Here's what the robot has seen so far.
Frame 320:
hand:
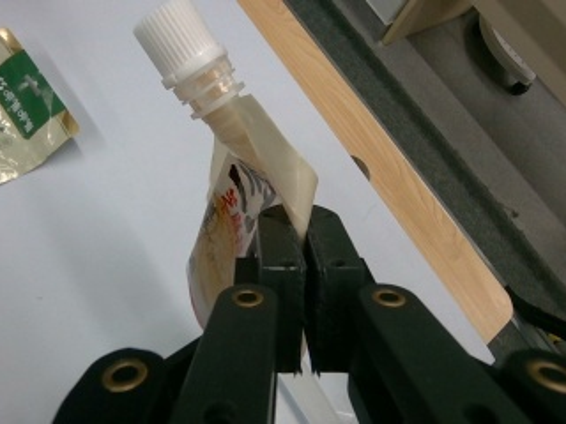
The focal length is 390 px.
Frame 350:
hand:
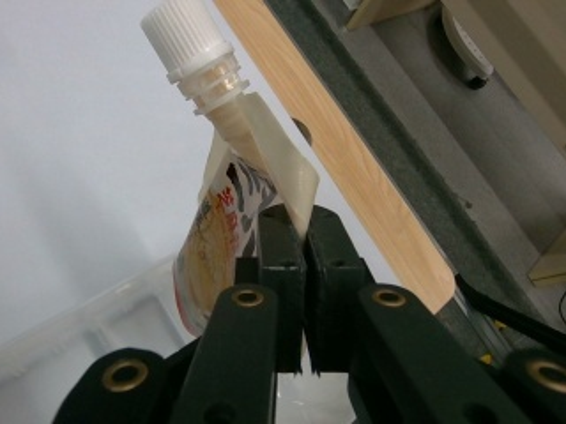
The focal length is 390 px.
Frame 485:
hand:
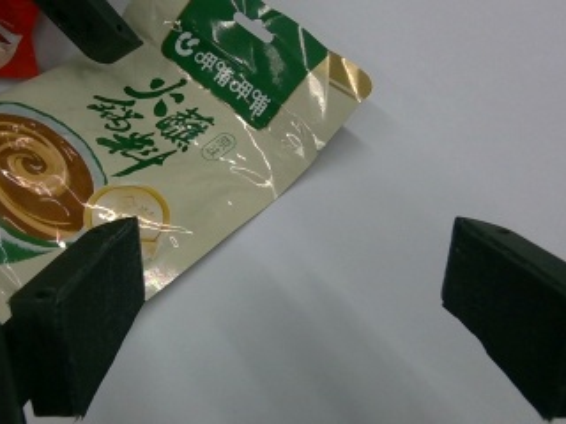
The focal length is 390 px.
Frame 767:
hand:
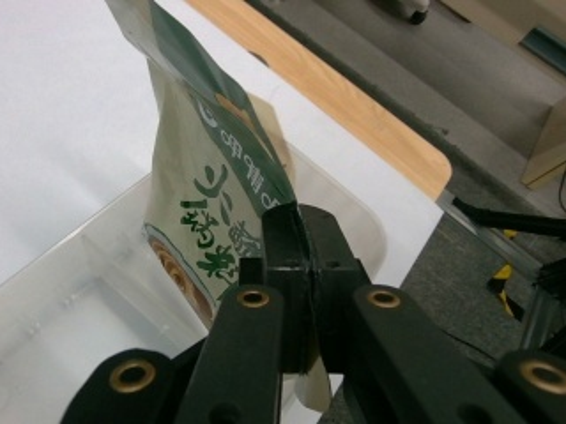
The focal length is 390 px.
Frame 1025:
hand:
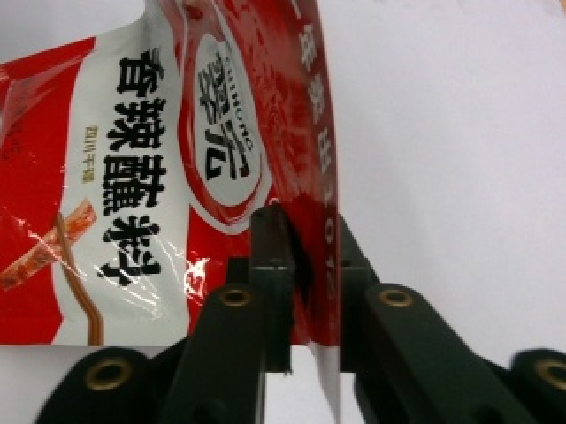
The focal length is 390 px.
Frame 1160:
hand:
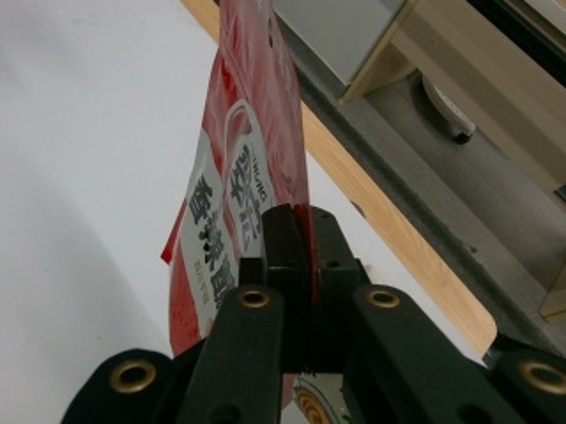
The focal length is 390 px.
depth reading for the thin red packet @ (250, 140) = 14 cm
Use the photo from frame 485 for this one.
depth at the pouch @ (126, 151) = 15 cm
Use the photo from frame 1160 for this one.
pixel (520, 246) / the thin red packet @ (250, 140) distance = 182 cm
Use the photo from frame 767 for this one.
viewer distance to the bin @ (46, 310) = 23 cm
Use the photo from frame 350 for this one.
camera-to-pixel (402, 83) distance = 152 cm
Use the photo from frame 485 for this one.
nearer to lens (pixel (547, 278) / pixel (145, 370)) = pixel (547, 278)
